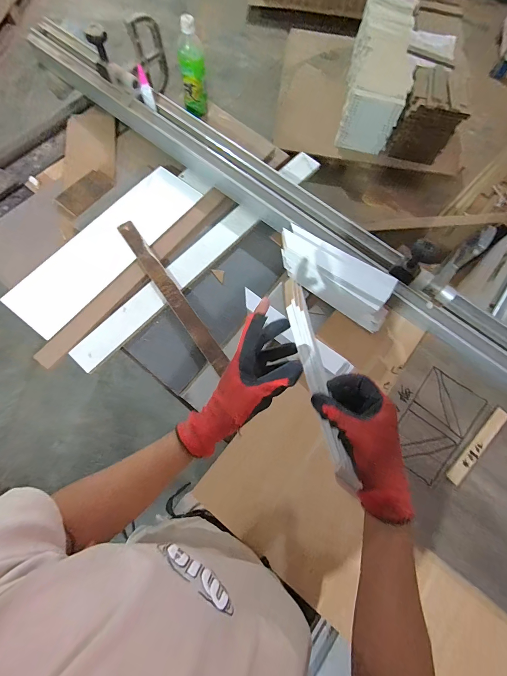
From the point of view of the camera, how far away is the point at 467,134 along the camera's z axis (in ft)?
6.70

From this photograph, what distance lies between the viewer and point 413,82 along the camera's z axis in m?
1.54

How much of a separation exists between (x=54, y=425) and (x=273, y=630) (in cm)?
150.8

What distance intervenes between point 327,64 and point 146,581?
2619 mm

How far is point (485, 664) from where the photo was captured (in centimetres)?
49.1

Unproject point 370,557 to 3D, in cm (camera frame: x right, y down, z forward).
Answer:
(13.7, 25.7, 35.6)

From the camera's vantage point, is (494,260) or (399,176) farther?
(399,176)

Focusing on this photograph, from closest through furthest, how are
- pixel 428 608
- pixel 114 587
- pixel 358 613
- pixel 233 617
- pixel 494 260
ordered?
1. pixel 114 587
2. pixel 233 617
3. pixel 358 613
4. pixel 428 608
5. pixel 494 260

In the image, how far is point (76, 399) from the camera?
145.9 cm

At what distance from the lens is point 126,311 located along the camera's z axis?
2.209ft

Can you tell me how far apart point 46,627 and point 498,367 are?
752 millimetres

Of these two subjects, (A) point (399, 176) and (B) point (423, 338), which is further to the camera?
(A) point (399, 176)

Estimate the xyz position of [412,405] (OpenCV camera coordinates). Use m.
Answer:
(0.312, 0.133, 0.597)

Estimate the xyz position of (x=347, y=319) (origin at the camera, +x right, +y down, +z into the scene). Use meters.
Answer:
(0.208, -0.042, 0.676)

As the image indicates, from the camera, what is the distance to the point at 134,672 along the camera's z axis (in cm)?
15.9

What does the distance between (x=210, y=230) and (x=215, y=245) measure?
4.5cm

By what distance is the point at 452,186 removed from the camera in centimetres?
180.4

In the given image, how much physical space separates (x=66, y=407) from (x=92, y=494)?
1.29 m

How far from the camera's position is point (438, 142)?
5.365ft

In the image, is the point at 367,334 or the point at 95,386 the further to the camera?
the point at 95,386

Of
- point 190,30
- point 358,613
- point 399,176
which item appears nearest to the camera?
point 358,613

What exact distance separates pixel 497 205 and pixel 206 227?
6.621 feet

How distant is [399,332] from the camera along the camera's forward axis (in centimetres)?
65.4
